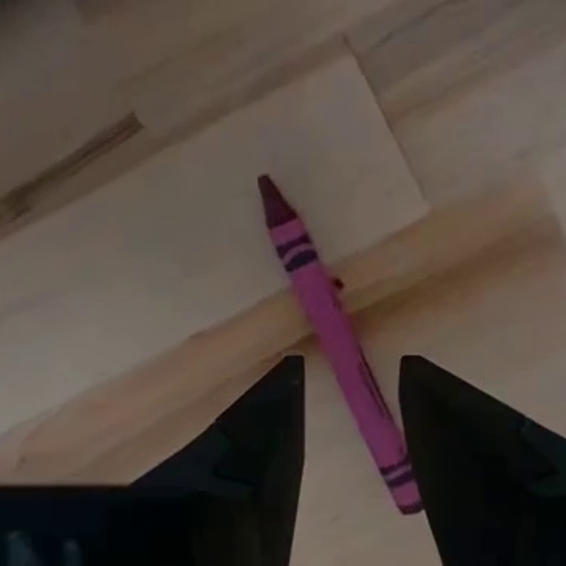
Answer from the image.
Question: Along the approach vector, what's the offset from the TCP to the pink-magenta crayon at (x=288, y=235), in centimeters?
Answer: 2.1 cm.

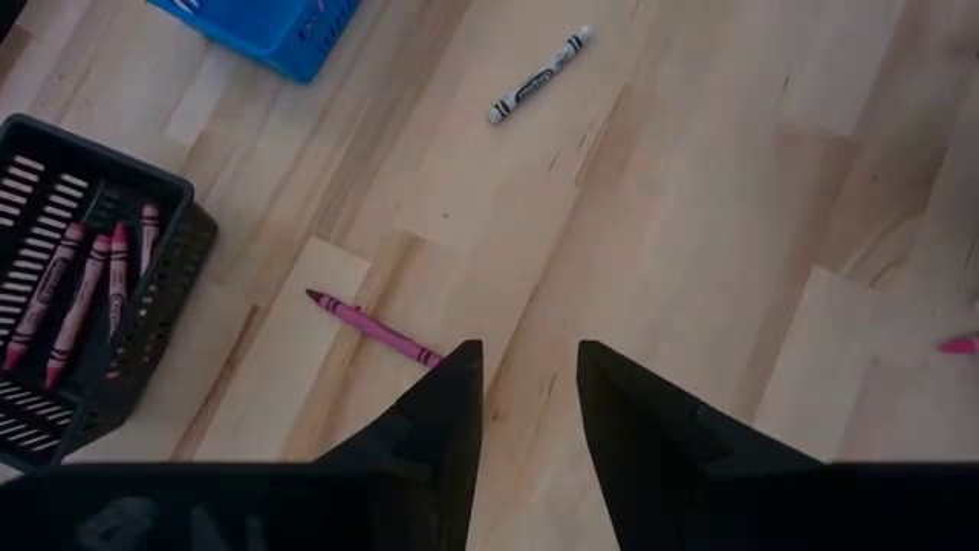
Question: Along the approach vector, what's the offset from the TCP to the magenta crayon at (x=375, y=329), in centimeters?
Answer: 15.9 cm.

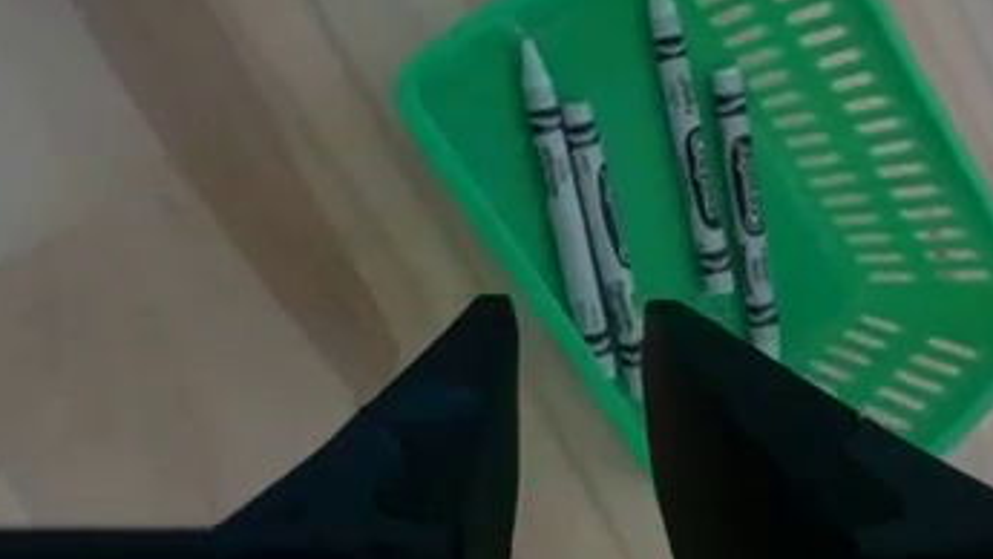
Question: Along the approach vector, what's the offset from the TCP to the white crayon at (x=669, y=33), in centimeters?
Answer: 15.9 cm.

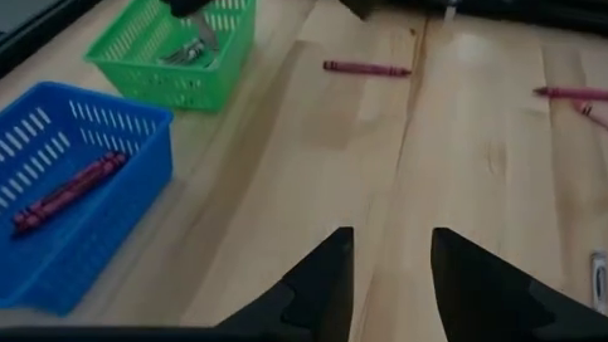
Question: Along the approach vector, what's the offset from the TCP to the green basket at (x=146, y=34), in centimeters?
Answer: 32.8 cm.

